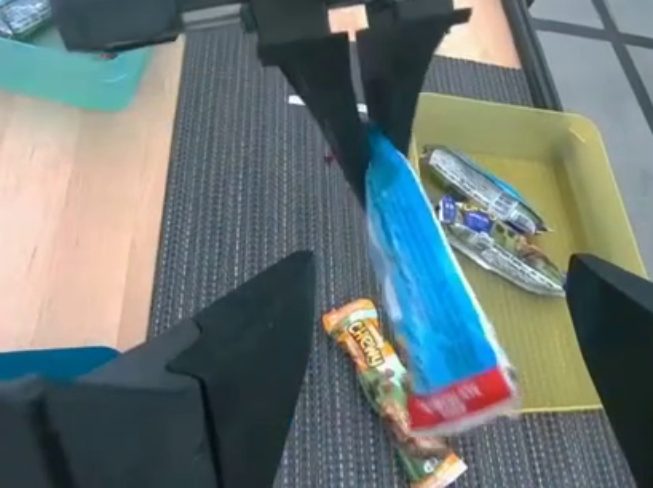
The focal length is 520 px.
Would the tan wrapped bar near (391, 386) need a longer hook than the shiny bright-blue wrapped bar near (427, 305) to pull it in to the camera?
Yes.
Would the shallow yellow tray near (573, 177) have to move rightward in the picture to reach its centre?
No.
